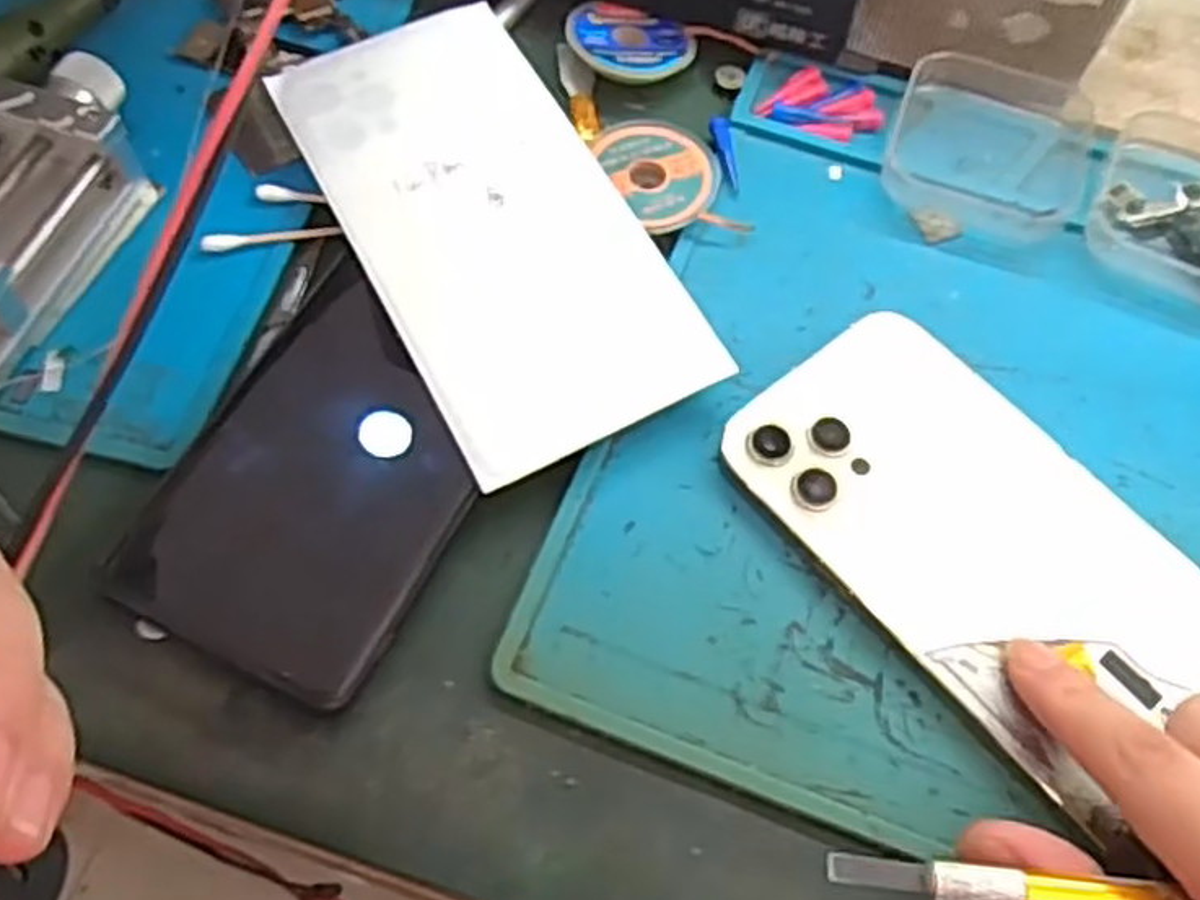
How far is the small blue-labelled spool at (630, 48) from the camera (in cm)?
38.7
